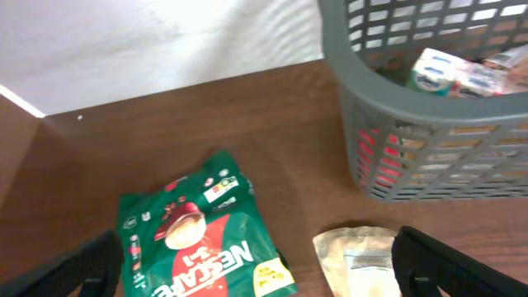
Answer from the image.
**Question:** If this camera image were flipped horizontally twice, which side of the green packet near (200, 252) would the beige packet near (352, 248) be on: left or right?
**Answer:** right

**Question:** In Hebrew reading order, which of the beige packet near (352, 248) or the green packet near (200, 252) would be read first?
**Answer:** the beige packet

